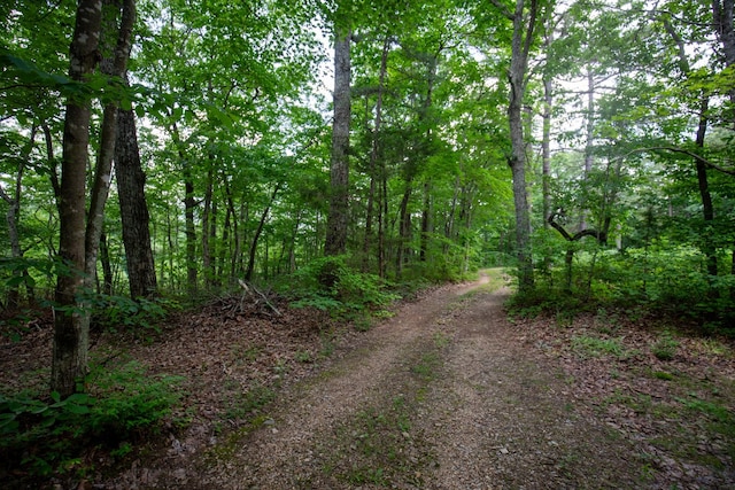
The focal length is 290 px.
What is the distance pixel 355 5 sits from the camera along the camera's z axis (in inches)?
278

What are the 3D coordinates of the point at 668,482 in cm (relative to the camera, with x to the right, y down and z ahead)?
(278, 219, 267)

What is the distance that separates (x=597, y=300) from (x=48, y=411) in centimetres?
1001

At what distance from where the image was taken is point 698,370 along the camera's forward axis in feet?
15.3

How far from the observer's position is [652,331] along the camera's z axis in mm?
6043

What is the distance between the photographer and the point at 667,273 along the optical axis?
271 inches

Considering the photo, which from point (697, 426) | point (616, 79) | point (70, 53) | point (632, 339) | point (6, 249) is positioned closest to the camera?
point (70, 53)

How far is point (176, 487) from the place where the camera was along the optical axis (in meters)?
2.65

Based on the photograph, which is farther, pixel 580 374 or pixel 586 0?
pixel 586 0

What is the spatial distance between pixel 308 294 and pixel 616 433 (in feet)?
21.1

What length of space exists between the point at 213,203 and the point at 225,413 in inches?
448

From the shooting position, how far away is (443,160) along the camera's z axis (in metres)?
12.6

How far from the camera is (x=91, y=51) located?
2.81 m

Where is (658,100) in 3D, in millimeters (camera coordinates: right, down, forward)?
(7336, -3647, 7316)

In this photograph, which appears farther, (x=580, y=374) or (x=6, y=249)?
(x=6, y=249)

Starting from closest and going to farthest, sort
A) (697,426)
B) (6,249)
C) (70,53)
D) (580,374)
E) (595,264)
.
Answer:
(70,53) < (697,426) < (580,374) < (595,264) < (6,249)

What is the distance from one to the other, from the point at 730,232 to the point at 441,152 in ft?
27.1

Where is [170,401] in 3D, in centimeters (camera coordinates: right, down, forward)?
(-229, 182, 338)

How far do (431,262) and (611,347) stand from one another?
36.1 feet

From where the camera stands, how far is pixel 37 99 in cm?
280

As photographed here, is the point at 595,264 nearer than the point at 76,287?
No

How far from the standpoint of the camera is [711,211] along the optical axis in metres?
6.81

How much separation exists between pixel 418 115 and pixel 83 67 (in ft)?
38.0
